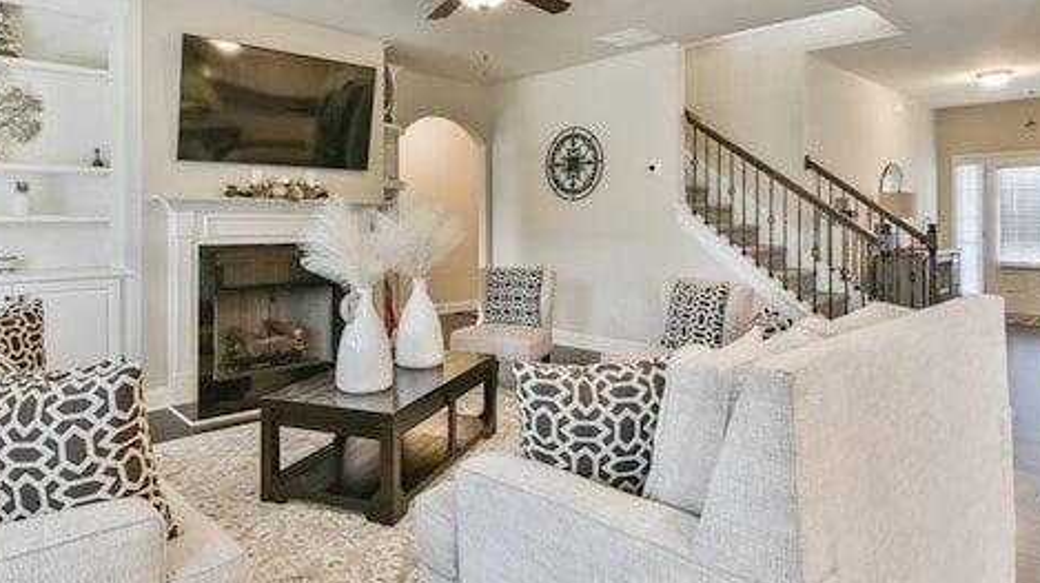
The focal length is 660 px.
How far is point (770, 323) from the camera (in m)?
2.963
